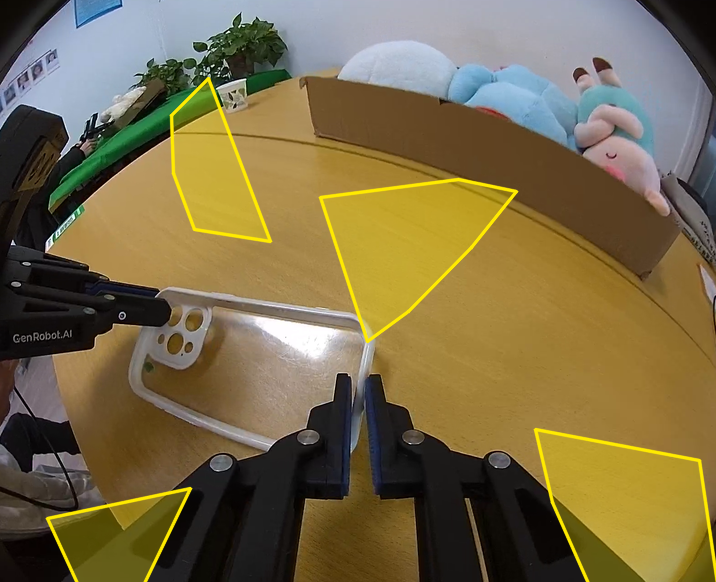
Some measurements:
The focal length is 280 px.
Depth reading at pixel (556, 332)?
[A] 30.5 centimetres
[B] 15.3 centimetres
[B]
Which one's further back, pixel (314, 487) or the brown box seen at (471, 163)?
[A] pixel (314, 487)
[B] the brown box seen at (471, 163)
[B]
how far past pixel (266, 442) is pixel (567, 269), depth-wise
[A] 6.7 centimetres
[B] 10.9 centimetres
[A]
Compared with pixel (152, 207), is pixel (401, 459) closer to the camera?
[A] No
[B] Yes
[B]
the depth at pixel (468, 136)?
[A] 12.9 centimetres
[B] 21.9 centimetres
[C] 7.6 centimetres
[B]
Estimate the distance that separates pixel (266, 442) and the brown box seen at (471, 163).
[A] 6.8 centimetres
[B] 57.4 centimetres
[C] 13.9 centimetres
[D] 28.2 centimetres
[D]
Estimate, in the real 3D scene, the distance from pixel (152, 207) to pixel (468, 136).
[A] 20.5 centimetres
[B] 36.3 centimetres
[B]
